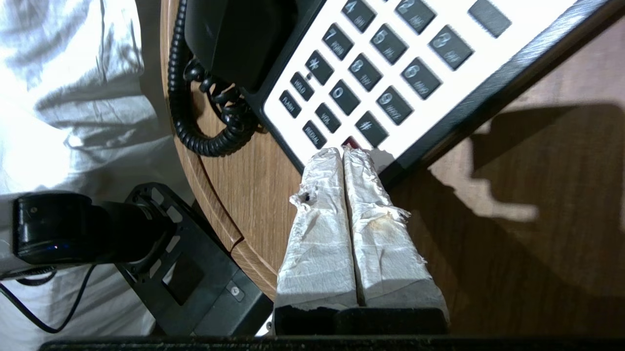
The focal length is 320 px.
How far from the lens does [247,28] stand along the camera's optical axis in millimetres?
149

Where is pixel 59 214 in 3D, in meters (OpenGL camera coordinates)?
(-0.287, -0.042, -0.349)

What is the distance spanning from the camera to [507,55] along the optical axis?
0.347ft

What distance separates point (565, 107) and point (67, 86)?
473 millimetres

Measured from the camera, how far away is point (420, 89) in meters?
0.126

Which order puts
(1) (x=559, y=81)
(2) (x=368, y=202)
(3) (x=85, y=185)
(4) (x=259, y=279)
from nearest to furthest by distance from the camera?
1. (2) (x=368, y=202)
2. (1) (x=559, y=81)
3. (4) (x=259, y=279)
4. (3) (x=85, y=185)

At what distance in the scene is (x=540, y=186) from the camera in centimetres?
14.5

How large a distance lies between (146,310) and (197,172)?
758 mm

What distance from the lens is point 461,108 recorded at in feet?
0.389

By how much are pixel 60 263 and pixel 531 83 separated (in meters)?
0.460

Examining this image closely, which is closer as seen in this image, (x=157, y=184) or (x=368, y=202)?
(x=368, y=202)

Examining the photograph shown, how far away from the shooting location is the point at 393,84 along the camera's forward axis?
0.435 feet

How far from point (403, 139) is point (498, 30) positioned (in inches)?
2.02

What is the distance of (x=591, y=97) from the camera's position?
13.2 cm

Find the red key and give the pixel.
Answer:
(351, 143)

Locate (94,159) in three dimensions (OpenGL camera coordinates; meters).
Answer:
(-0.334, 0.028, -0.472)

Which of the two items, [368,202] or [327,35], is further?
[327,35]

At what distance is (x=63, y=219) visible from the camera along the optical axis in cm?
35.2
